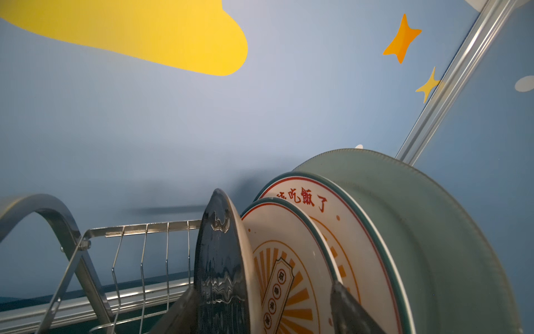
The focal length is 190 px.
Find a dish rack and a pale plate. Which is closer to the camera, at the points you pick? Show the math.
Dish rack: pixel (103, 306), depth ≈ 23.9 cm
Pale plate: pixel (358, 248), depth ≈ 10.6 cm
Compare the depths: 10.6 < 23.9
Answer: pale plate
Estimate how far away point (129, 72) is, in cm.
22.1
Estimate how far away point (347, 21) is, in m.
0.276
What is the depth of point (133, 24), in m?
0.202
